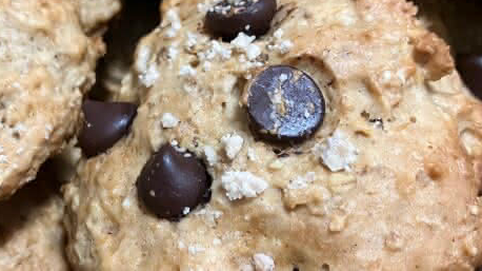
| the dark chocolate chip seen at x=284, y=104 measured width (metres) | 0.010 |
